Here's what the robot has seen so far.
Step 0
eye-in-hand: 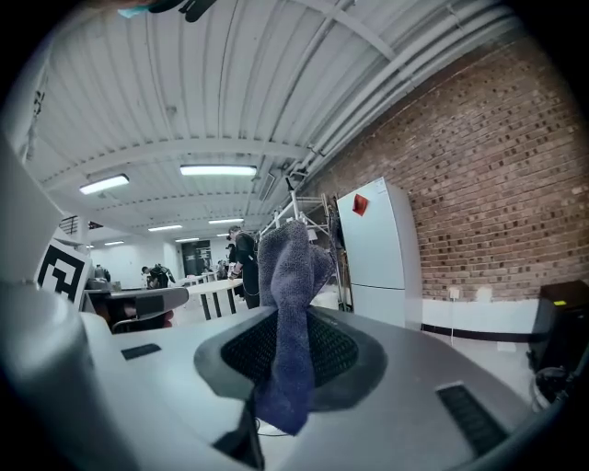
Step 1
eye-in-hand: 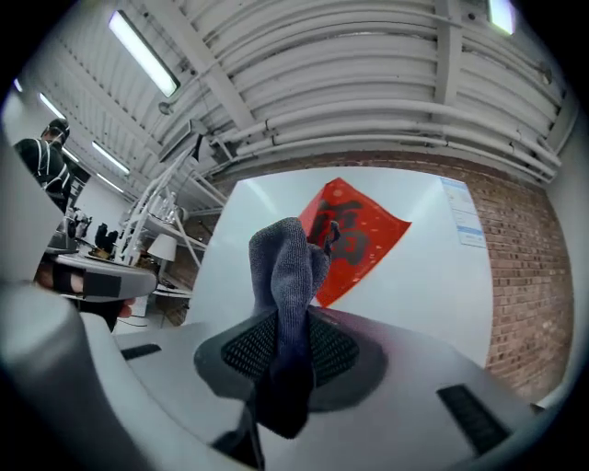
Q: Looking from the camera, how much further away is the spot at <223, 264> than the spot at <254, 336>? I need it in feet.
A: 0.5
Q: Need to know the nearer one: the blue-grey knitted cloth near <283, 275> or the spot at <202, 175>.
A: blue-grey knitted cloth near <283, 275>
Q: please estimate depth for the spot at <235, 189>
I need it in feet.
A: 1.1
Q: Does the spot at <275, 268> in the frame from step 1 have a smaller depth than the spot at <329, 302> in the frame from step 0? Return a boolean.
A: True
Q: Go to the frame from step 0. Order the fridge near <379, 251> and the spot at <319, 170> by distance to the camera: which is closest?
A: fridge near <379, 251>
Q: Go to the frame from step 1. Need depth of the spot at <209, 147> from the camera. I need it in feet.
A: 4.5
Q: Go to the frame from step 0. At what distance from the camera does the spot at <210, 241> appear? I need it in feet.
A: 15.5
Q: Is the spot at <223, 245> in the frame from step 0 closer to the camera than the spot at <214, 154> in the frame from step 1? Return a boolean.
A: False
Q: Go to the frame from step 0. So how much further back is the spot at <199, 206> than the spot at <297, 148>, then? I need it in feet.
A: 5.2
